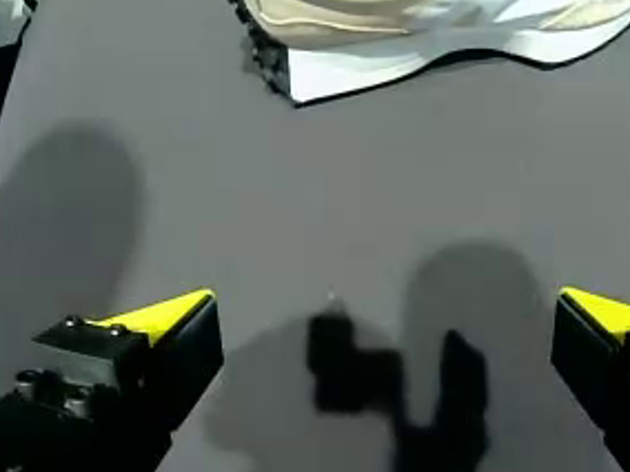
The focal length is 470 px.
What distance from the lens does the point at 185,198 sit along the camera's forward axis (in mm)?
264

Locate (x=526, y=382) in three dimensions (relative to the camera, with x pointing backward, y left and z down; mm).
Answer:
(-214, -102, 79)

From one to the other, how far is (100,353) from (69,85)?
28.9 centimetres

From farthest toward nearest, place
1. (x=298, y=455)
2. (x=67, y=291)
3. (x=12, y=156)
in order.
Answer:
(x=12, y=156) > (x=67, y=291) > (x=298, y=455)

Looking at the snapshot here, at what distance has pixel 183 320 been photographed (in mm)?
106

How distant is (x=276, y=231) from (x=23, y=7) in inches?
28.10

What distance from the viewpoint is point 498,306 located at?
224 mm

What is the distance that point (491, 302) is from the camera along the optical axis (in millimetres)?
226

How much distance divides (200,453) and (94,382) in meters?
0.184

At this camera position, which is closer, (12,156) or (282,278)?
(282,278)

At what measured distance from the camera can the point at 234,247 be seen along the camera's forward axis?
0.253 m

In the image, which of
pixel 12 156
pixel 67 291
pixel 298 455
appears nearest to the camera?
pixel 298 455

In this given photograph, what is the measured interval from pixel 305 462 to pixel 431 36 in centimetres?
23.4

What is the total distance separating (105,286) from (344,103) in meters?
0.179

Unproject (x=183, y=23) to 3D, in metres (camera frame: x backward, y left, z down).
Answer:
(-0.292, 0.096, -0.141)

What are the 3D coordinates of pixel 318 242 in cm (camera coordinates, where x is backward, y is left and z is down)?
(-24.7, -0.2, 0.3)

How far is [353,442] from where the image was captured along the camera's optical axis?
22.3cm

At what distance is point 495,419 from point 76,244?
0.255 metres

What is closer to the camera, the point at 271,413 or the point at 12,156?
the point at 271,413

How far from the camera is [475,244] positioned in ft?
0.764

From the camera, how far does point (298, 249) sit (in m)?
0.247

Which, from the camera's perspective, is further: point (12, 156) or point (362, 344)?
point (12, 156)

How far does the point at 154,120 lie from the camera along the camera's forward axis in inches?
10.97
